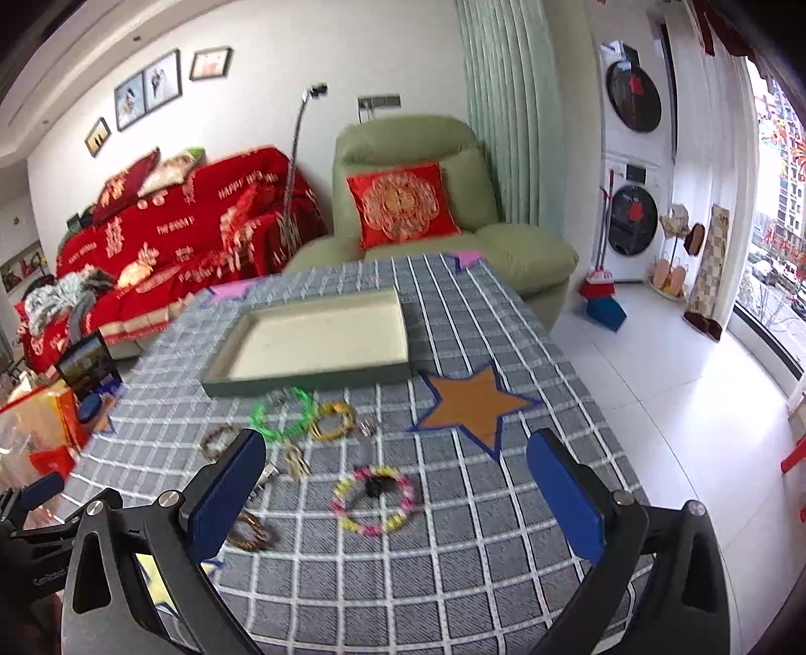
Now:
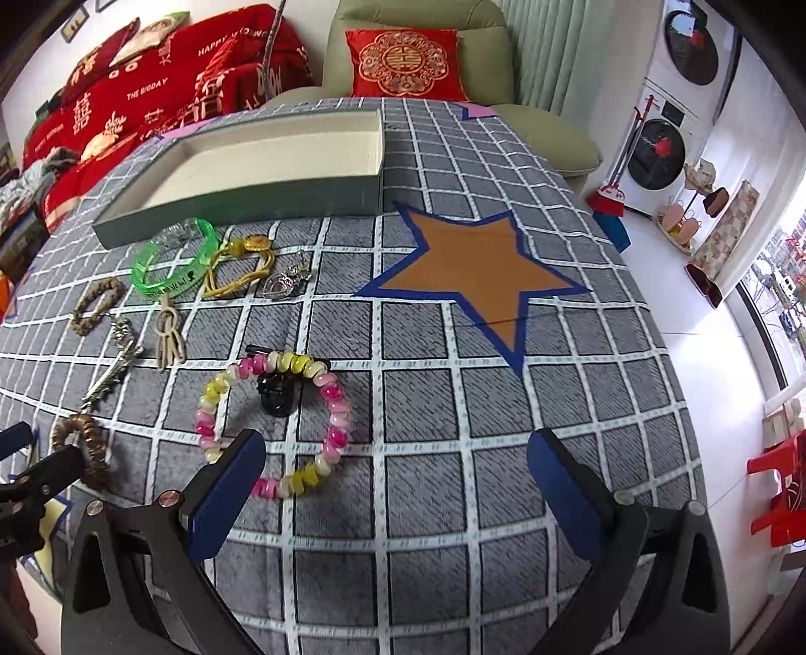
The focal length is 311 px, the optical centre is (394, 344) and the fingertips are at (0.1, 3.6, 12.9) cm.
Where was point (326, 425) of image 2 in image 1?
[401, 498]
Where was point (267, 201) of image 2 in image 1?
[340, 379]
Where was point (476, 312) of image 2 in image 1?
[471, 433]
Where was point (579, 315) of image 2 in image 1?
[537, 420]
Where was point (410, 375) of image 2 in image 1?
[440, 471]
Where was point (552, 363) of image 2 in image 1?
[517, 453]
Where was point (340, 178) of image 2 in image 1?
[384, 365]
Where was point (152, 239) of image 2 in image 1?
[258, 398]
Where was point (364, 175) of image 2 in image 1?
[399, 362]
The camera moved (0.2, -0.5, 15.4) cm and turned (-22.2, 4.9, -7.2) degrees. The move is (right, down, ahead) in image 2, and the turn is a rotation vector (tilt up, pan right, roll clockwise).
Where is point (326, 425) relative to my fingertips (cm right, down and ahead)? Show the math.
Match in image 1: (401, 498)
Lens distortion: too large to triangulate
Depth by eye ~ 13.4 cm
Right of the camera ~ -3.1 cm
Down from the camera ~ 3.7 cm
From the fingertips = (right, down, depth) - fingertips = (-3.1, 3.7, 13.4) - (0.1, 3.6, 12.9) = (-3.2, 0.1, 0.5) cm
Between the fingers? maybe
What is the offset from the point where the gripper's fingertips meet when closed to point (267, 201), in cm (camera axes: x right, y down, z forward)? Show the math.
Match in image 1: (340, 379)
Lens distortion: too large to triangulate
Depth by eye ~ 19.8 cm
Right of the camera ~ -9.4 cm
Down from the camera ~ -10.5 cm
From the fingertips = (right, down, depth) - fingertips = (-9.4, -10.5, 19.8) - (0.1, 3.6, 12.9) = (-9.5, -14.1, 6.9) cm
Between the fingers? no
